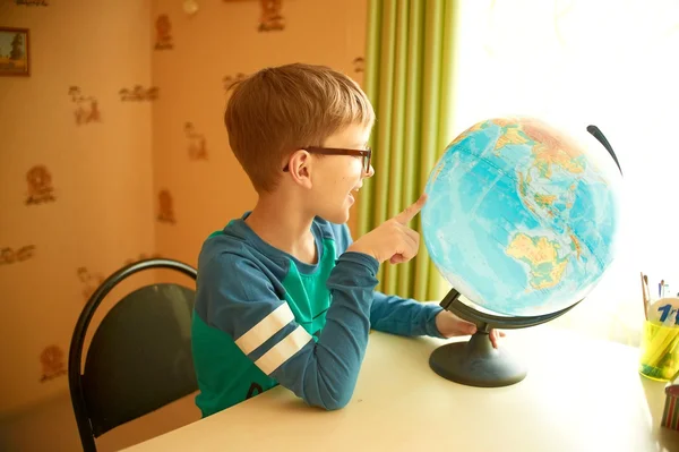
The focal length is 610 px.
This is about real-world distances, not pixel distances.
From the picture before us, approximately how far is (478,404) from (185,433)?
47 cm

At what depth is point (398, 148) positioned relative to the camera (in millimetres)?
1728

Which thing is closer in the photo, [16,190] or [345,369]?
[345,369]

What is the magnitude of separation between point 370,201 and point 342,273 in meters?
0.79

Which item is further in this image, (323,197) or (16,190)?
(16,190)

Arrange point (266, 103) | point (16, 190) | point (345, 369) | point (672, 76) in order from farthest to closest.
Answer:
point (16, 190)
point (672, 76)
point (266, 103)
point (345, 369)

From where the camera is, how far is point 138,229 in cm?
264

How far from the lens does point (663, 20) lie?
140 centimetres

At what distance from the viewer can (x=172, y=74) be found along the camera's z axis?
2508 mm

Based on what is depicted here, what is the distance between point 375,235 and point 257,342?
0.29m

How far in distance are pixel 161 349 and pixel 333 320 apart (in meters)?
0.54

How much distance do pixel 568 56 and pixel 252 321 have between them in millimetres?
1036

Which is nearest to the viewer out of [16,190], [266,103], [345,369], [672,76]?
[345,369]

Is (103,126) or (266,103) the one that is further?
(103,126)

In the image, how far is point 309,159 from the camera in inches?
45.0

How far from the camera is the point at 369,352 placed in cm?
122

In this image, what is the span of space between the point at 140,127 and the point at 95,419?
5.30 feet

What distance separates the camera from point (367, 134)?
1.22 metres

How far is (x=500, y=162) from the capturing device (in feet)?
3.10

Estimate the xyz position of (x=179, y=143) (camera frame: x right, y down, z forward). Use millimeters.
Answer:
(-662, -342, 2535)

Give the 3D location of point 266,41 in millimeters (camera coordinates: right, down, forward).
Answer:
(-256, -647, 2150)

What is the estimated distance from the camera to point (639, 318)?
4.91 feet

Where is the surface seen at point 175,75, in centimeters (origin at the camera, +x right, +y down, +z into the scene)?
(-67, -61, 250)
